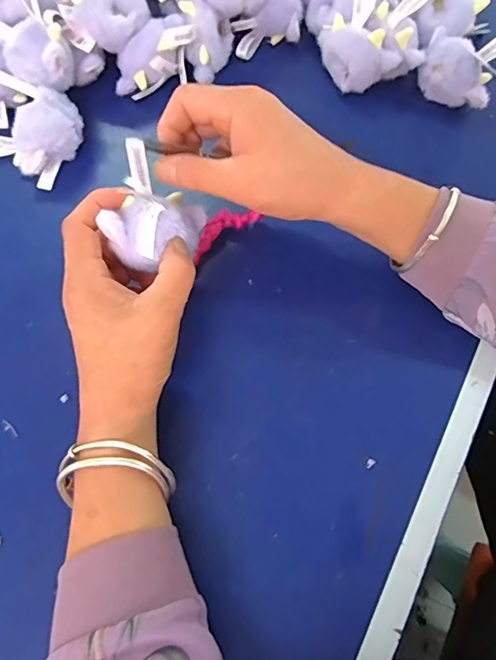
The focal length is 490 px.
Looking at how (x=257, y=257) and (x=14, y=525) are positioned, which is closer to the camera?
(x=14, y=525)

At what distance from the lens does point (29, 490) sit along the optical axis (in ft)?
1.083

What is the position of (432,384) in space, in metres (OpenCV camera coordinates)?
(0.134, 0.040, 0.349)

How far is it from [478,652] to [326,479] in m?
0.296

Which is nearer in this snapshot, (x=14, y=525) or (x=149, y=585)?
(x=149, y=585)

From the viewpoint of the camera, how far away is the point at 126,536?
269mm

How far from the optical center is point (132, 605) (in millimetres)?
252

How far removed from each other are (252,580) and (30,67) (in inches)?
16.41

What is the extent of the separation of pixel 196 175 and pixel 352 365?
0.171m

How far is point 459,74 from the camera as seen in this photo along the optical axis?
1.346 ft

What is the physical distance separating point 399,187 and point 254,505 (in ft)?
0.746

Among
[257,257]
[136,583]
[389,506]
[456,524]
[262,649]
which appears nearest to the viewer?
[136,583]

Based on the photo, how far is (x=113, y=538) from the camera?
0.872 ft

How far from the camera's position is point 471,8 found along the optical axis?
16.99 inches

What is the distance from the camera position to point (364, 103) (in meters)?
0.446

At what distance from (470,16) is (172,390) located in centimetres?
42.3

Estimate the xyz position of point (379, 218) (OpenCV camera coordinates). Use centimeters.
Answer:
(8.5, -7.1, 31.3)

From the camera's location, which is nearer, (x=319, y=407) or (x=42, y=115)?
(x=319, y=407)

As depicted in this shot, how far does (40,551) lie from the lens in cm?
32.0

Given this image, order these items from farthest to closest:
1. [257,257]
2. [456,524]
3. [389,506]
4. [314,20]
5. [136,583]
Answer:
[456,524] → [314,20] → [257,257] → [389,506] → [136,583]

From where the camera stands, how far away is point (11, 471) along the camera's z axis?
1.097 feet

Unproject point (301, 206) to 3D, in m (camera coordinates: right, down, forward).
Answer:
(0.035, -0.078, 0.311)

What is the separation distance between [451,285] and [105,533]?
10.33 inches
